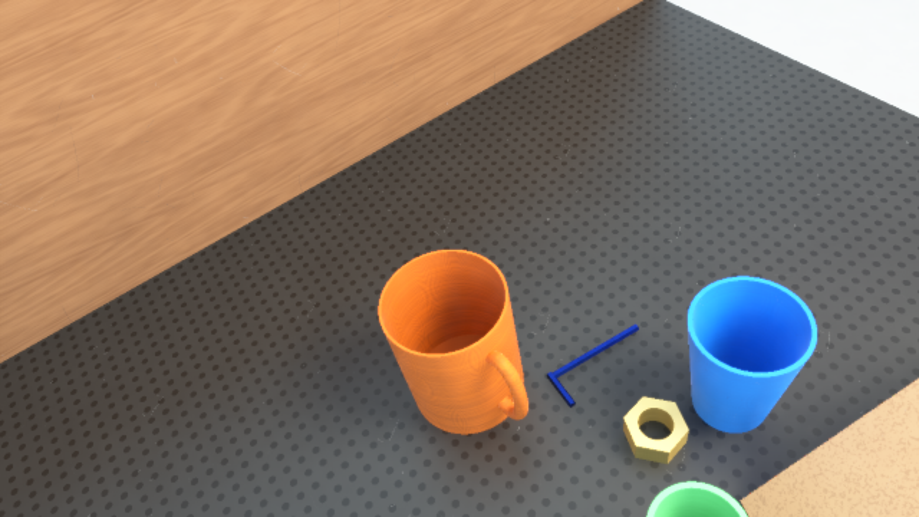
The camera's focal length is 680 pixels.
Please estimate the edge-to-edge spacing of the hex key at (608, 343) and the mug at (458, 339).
approximately 1.8 cm

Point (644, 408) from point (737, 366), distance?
approximately 8.3 cm

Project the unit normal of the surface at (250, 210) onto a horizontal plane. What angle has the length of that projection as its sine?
approximately 89 deg

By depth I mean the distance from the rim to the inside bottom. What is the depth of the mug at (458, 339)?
approximately 10.9 cm

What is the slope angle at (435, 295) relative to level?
approximately 90 deg

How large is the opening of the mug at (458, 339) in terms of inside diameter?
approximately 8.6 cm

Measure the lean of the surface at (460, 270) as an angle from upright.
approximately 0 deg

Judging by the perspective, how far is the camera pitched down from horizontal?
approximately 49 deg

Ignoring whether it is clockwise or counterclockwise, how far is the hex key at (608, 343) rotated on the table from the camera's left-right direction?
approximately 29 deg

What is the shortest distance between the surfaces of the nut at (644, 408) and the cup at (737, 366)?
approximately 1.5 cm

